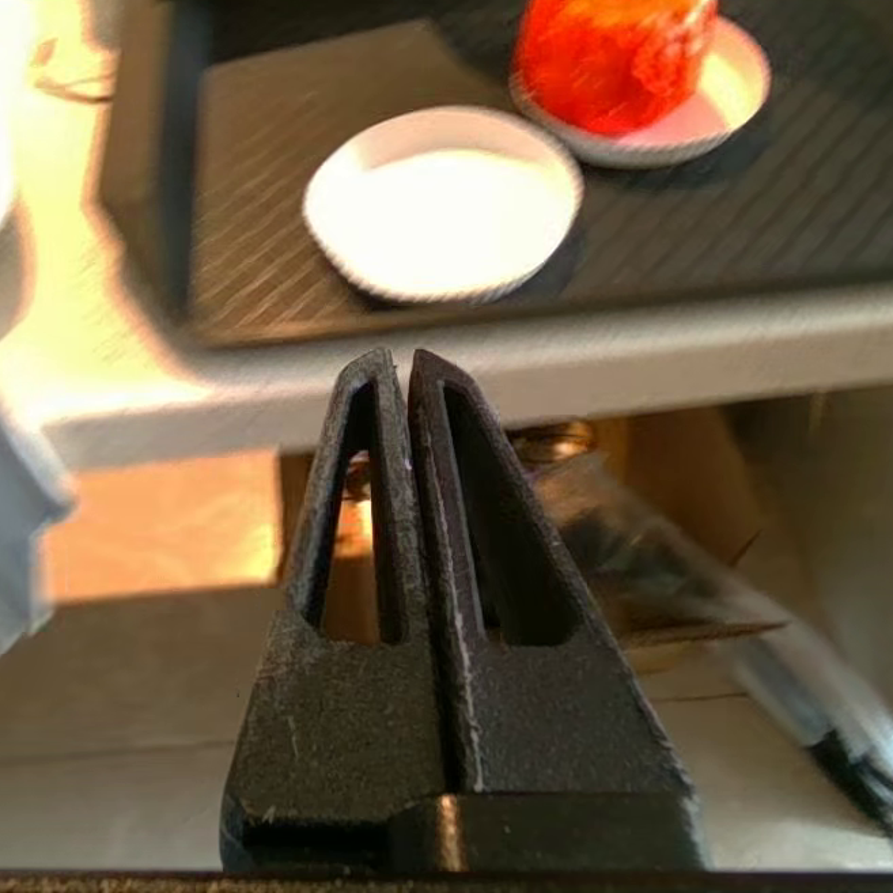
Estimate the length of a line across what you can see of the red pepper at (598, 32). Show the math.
Real span ≈ 7.9 cm
Endpoints: (527, 10), (702, 64)
Span in the image = √((702 - 527)² + (64 - 10)²) = 183 px
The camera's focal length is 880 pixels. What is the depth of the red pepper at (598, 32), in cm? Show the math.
Distance = focal length × real span / span in the image = 880 × 7.9 / 183 = 38.0 cm
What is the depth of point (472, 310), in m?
0.343
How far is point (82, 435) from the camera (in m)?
0.347
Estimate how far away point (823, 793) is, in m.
0.975
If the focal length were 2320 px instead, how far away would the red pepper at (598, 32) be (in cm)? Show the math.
Distance = focal length × real span / span in the image = 2320 × 7.9 / 183 = 100.2 cm
